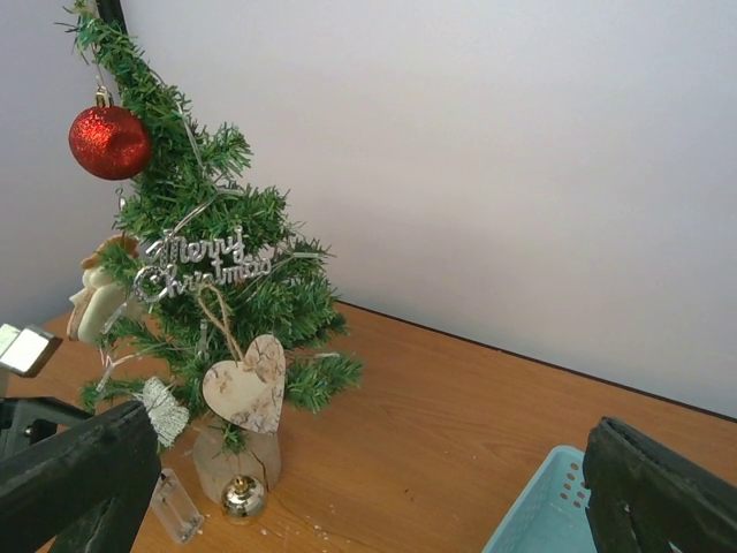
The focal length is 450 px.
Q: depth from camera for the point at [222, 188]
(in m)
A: 0.345 metres
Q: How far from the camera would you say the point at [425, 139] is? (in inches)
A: 25.9 inches
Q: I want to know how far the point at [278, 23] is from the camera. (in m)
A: 0.679 metres
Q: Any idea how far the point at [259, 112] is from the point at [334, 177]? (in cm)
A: 17.2 centimetres
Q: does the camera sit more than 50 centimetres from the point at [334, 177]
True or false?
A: true
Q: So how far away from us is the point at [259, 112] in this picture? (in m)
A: 0.766 metres
